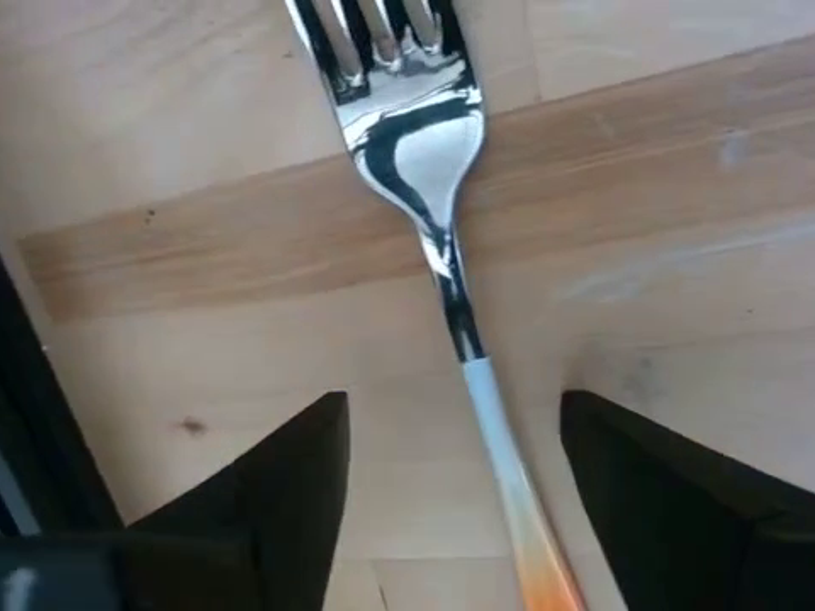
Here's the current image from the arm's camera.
Prompt: State whether the fork appears left or right of the gripper.
Response: left

Prompt: how far away is the fork from the camera in this shot
Response: 9.0 cm

